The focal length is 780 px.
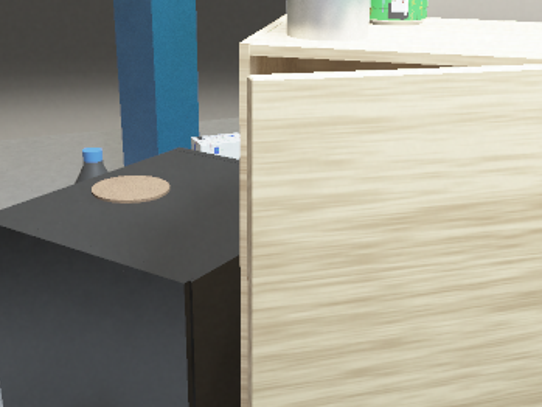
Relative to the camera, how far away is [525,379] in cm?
60.9

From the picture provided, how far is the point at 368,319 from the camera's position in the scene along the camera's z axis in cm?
54.7

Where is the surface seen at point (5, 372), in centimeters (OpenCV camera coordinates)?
(-34.4, 21.9, 100.9)

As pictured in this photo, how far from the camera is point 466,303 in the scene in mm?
567

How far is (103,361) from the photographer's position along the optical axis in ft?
2.916

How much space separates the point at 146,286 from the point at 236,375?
167 millimetres

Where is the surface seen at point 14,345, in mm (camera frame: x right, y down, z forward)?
(-322, 179, 979)

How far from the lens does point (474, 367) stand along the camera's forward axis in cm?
58.9

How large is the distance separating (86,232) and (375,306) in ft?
1.519

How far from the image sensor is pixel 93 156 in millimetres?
1207

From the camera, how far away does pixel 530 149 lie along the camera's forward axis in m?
0.536

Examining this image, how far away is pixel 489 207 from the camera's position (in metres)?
0.543

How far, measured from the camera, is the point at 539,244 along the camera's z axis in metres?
0.567

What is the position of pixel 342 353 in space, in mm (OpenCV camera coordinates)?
(51, 107, 551)

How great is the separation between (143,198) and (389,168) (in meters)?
0.551
